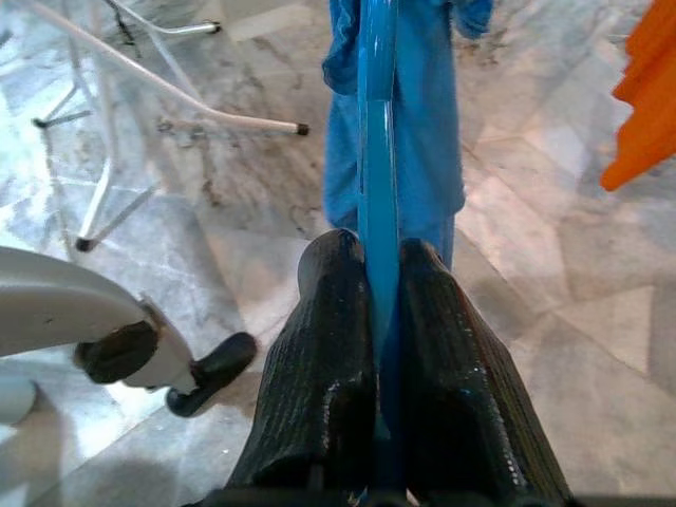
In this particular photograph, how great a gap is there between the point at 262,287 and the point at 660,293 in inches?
27.43

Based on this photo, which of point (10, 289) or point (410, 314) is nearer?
point (410, 314)

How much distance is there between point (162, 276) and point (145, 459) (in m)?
0.329

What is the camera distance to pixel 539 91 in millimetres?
938

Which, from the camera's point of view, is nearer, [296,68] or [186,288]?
[186,288]

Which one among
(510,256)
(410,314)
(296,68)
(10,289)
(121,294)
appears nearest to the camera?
(410,314)

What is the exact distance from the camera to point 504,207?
2.723 ft

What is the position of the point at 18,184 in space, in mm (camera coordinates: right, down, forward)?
(-763, -157, 1010)

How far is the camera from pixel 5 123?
1.125 m

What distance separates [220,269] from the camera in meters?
0.833

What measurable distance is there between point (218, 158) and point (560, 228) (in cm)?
72.5

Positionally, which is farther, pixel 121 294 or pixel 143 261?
pixel 143 261

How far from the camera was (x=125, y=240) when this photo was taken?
892 millimetres

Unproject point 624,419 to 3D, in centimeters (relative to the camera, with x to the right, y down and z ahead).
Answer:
(43.0, 25.5, 63.9)

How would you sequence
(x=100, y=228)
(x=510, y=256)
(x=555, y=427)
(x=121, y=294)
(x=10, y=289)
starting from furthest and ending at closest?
1. (x=100, y=228)
2. (x=510, y=256)
3. (x=555, y=427)
4. (x=121, y=294)
5. (x=10, y=289)

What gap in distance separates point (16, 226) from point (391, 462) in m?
1.150

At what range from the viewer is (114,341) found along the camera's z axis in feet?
1.361

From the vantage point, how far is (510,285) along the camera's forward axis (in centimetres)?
75.8

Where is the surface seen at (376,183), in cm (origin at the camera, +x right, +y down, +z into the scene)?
(0.8, -1.4, 9.2)

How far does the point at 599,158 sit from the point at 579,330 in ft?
1.206

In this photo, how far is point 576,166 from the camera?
85.0cm

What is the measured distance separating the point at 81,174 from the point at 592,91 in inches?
45.97

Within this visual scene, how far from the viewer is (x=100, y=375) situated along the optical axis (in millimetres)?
420
